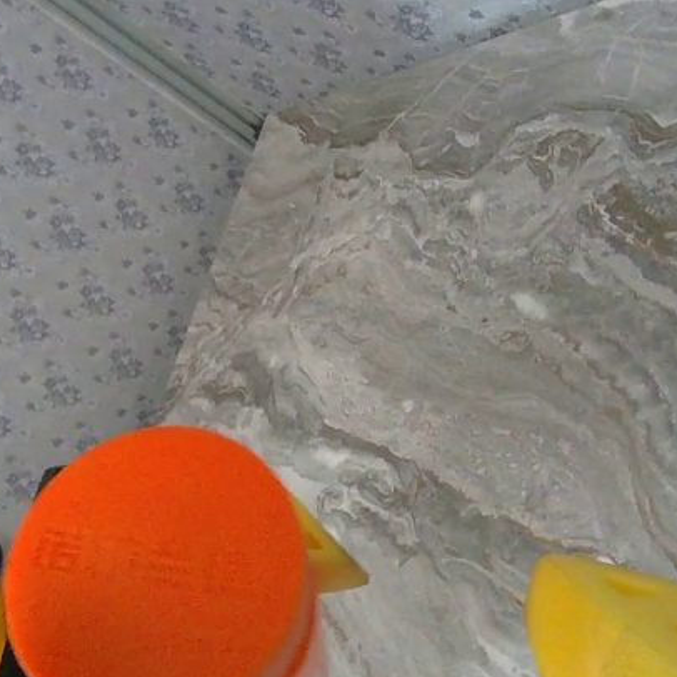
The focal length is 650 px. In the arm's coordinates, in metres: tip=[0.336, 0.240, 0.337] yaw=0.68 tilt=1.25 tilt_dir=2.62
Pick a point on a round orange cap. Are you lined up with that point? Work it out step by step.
Round orange cap: pixel (159, 571)
Going straight down, the gripper lands at: (264, 592)
Gap right in the image ≈ -0.012 m
Gap up in the image ≈ 0.004 m
Image right, in the arm's axes = (cos(yaw), sin(yaw)) = (cos(0.68), sin(0.68)) = (0.778, 0.629)
Image up, in the arm's axes = (-sin(yaw), cos(yaw)) = (-0.629, 0.778)
Move = gap right × image right + gap up × image up = -0.012 × (0.778, 0.629) + 0.004 × (-0.629, 0.778) = (-0.012, -0.004) m
Goal = tip + move = (0.336, 0.240) + (-0.012, -0.004) = (0.324, 0.236) m
Length of the move = √((-0.012)² + (-0.004)²) = 0.013 m
Lined up (within 0.02 m)? 0.013 < 0.02, so yes
